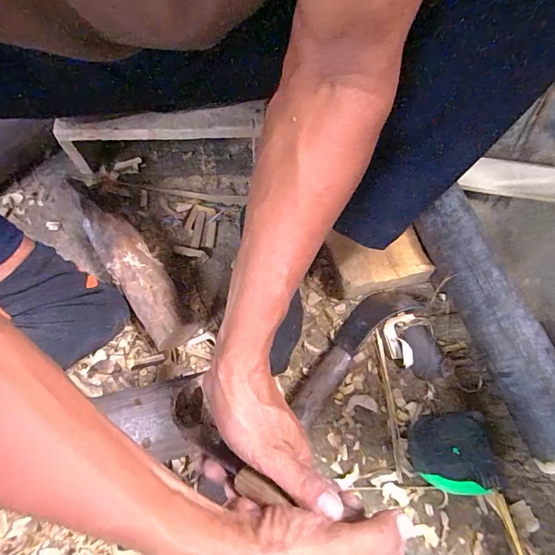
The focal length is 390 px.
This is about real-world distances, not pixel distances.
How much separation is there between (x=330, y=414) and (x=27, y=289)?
349mm

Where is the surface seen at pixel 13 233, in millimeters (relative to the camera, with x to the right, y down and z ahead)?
(-266, -45, 394)

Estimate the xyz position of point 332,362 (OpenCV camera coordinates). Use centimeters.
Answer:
(6.3, 9.8, 44.9)

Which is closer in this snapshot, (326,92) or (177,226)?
(326,92)

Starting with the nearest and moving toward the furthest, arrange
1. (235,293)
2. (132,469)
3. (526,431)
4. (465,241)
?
1. (132,469)
2. (235,293)
3. (526,431)
4. (465,241)

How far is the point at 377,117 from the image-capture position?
0.899 feet

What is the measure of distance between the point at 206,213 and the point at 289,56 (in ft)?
1.048

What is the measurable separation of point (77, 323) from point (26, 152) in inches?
13.14

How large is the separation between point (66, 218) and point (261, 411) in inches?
17.73

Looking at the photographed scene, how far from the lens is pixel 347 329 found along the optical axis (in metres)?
0.489

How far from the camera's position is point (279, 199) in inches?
11.05

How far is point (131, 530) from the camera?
0.225m

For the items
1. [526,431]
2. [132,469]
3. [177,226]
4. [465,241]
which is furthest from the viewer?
[177,226]

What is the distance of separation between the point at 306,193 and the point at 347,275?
0.722ft

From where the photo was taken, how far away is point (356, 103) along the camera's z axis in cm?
26.3

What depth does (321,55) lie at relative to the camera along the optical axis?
0.252 meters

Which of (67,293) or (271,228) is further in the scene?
(67,293)

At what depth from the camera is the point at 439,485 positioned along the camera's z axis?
1.319 feet

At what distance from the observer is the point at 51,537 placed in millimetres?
402

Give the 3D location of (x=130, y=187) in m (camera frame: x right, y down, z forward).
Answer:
(-0.221, -0.136, 0.588)

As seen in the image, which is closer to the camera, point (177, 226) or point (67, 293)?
point (67, 293)

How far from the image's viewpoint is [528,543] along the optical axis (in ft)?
1.262

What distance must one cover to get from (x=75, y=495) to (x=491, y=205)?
0.593 meters
